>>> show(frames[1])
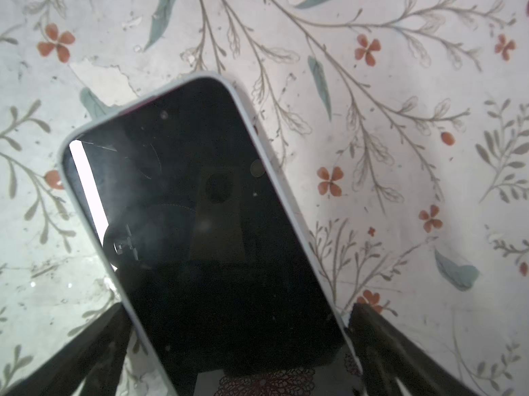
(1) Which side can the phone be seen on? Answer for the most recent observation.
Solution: left
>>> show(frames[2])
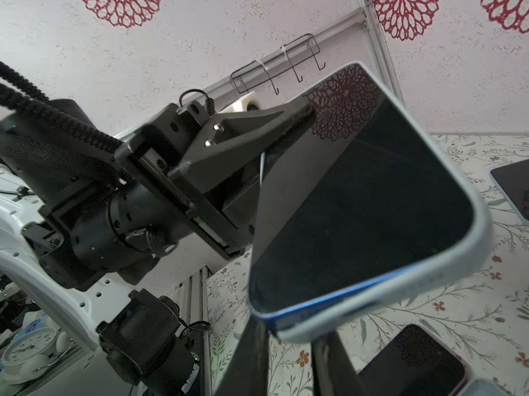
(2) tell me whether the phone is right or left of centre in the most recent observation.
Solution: right
